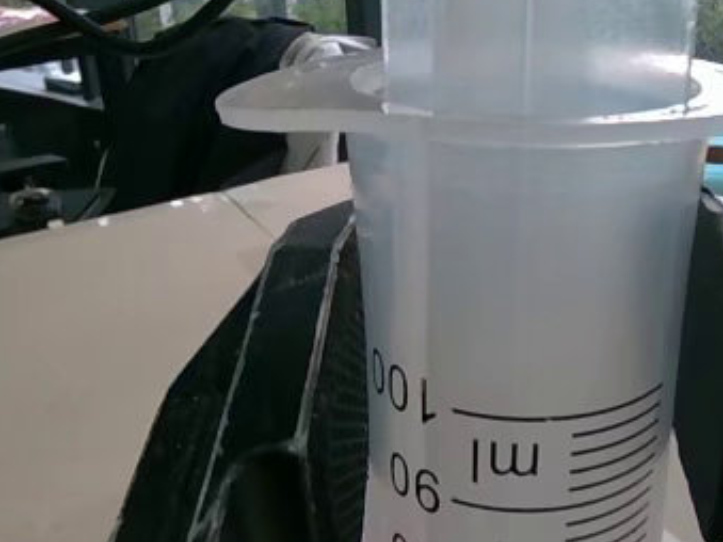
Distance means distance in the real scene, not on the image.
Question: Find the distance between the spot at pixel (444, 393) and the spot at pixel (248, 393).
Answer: approx. 2.2 cm

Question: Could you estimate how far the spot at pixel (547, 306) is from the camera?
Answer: approx. 7.5 cm

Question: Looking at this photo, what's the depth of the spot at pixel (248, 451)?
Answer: approx. 6.2 cm

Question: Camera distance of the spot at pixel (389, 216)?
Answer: approx. 8.0 cm

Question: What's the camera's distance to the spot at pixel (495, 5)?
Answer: approx. 6.9 cm

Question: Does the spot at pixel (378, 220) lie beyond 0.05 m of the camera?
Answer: yes

